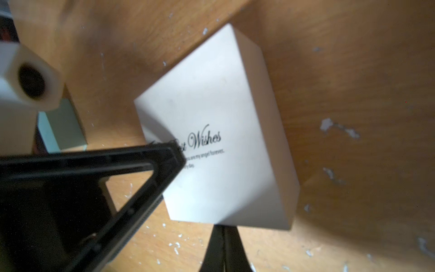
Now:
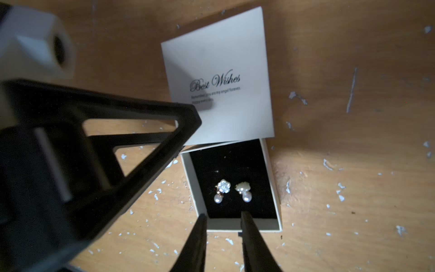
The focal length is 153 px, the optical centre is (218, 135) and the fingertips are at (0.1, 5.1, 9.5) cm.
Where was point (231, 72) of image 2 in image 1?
[208, 128]
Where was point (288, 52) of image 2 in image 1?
[305, 58]
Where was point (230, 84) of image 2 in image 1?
[210, 146]
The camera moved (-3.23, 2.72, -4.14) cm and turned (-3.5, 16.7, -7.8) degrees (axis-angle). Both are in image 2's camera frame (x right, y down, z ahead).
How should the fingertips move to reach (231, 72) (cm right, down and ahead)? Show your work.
Same point in image 1: (208, 128)
Lens distortion: small
Corrected for the turn = (208, 128) rotated by (3.5, -16.7, 7.8) degrees = (163, 113)
Parallax in x = 163 - 231 = -68 px
Pixels from centre = 163 - 218 = -55 px
Depth = (focal length × move right - pixels from centre × move ahead) / parallax = (153 × (-3.23) - (-55) × (-4.14)) / (-68) = (-494.19 - 227.7) / (-68) = -721.89 / (-68) = 10.6 cm
Right of the camera ≈ 0.9 cm
Down from the camera ≈ -4.1 cm
From the fingertips = (right, down, depth) - fingertips = (0.9, -4.1, 10.6) - (0.1, 5.1, 9.5) = (0.8, -9.2, 1.1) cm
Between the fingers? no
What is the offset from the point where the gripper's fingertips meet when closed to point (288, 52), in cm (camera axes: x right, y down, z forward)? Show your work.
Same point in image 1: (305, 58)
Lens distortion: small
Corrected for the turn = (305, 58) rotated by (3.5, -16.7, 7.8) degrees = (264, 65)
Parallax in x = 264 - 288 = -24 px
Pixels from centre = 264 - 218 = 46 px
Depth = (focal length × move right - pixels from centre × move ahead) / parallax = (153 × (-3.23) - 46 × (-4.14)) / (-24) = (-494.19 - (-190.44)) / (-24) = -303.75 / (-24) = 12.7 cm
Right of the camera ≈ 5.8 cm
Down from the camera ≈ -6.4 cm
From the fingertips = (right, down, depth) - fingertips = (5.8, -6.4, 12.7) - (0.1, 5.1, 9.5) = (5.7, -11.5, 3.2) cm
Between the fingers? no
